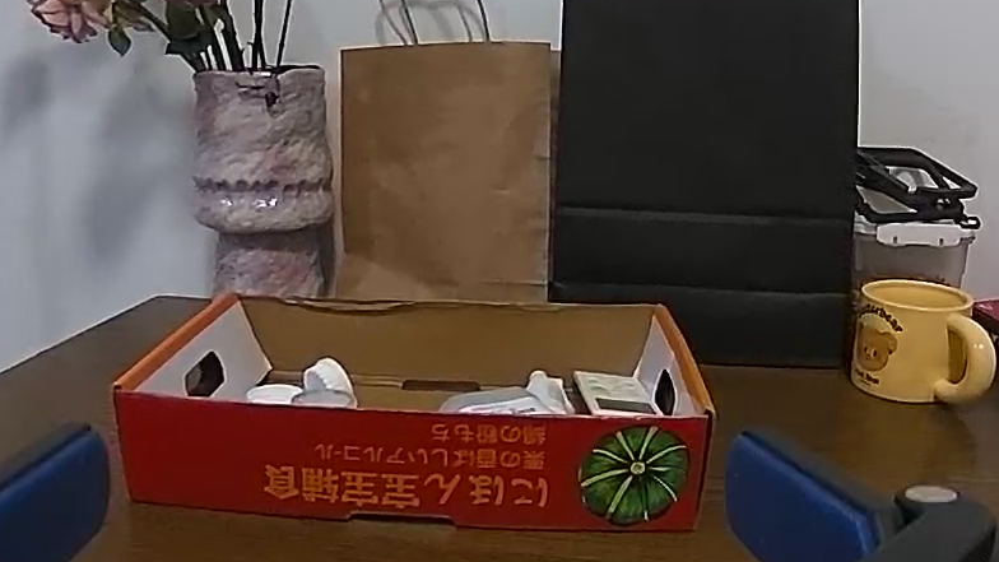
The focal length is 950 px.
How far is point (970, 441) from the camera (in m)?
0.577
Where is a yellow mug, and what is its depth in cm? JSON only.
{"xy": [924, 349], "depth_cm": 65.4}
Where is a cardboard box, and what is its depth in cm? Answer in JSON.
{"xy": [195, 442], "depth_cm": 51.2}
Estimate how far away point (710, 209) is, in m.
0.770
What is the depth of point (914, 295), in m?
0.709
